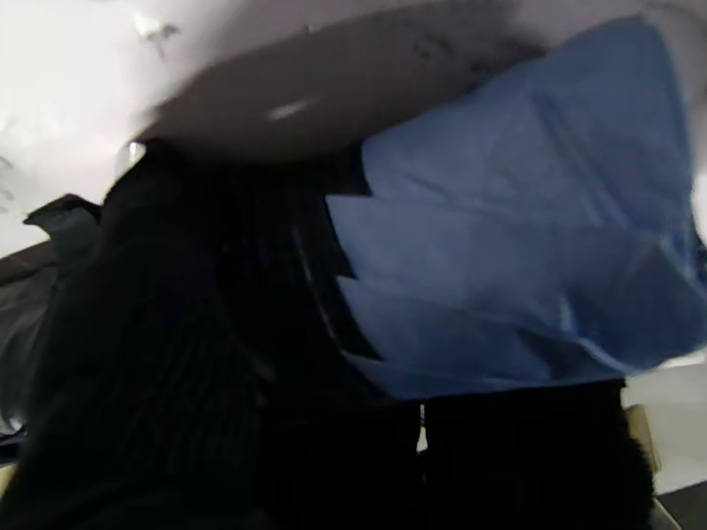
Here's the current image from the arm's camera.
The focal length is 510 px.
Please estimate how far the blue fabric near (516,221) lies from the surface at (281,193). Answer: 43 millimetres
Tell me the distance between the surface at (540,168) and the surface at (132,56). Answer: 64 millimetres
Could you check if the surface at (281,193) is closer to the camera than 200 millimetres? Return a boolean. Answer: true
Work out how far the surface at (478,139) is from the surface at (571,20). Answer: 24 millimetres
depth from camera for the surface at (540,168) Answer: 77 millimetres
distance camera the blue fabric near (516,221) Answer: 80 millimetres
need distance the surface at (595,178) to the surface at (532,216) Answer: 10 millimetres
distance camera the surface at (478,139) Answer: 81 millimetres
